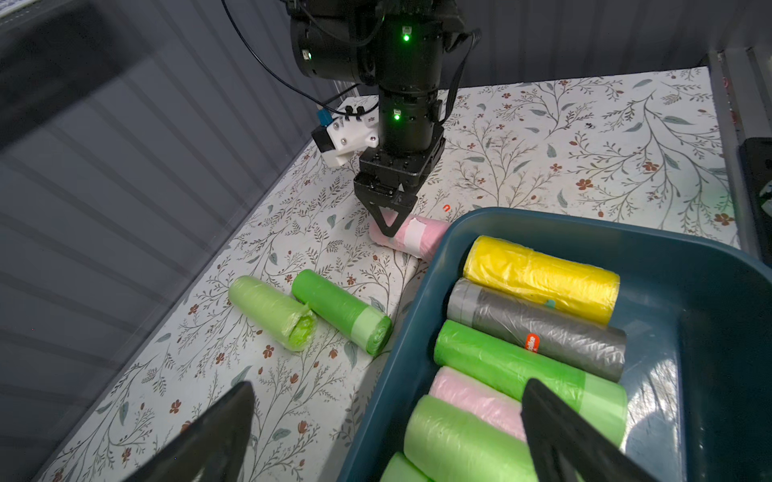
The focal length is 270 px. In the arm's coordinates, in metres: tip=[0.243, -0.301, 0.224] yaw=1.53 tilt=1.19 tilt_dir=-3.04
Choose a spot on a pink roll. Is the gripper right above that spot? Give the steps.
Pink roll: at (456, 389)
Going straight down, the gripper lands at: (443, 436)
Gap right in the image ≈ 0.010 m
Gap up in the image ≈ 0.035 m
Image right, in the arm's axes = (cos(yaw), sin(yaw)) = (cos(1.53), sin(1.53)) = (0.041, 0.999)
Image up, in the arm's axes = (-sin(yaw), cos(yaw)) = (-0.999, 0.041)
Move = gap right × image right + gap up × image up = 0.010 × (0.041, 0.999) + 0.035 × (-0.999, 0.041) = (-0.035, 0.011) m
Goal = tip + move = (0.243, -0.301) + (-0.035, 0.011) = (0.208, -0.290) m
Distance to move = √((-0.035)² + 0.011²) = 0.037 m
Lined up (within 0.02 m)? 0.037 ≥ 0.02, so no
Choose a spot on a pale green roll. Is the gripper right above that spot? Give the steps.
Pale green roll: at (277, 313)
Going straight down, the gripper lands at: (443, 436)
Gap right in the image ≈ -0.194 m
Gap up in the image ≈ 0.129 m
Image right, in the arm's axes = (cos(yaw), sin(yaw)) = (cos(1.53), sin(1.53)) = (0.041, 0.999)
Image up, in the arm's axes = (-sin(yaw), cos(yaw)) = (-0.999, 0.041)
Move = gap right × image right + gap up × image up = -0.194 × (0.041, 0.999) + 0.129 × (-0.999, 0.041) = (-0.137, -0.189) m
Goal = tip + move = (0.243, -0.301) + (-0.137, -0.189) = (0.106, -0.490) m
Distance to move = √((-0.137)² + (-0.189)²) = 0.233 m
Lined up (within 0.02 m)? 0.233 ≥ 0.02, so no
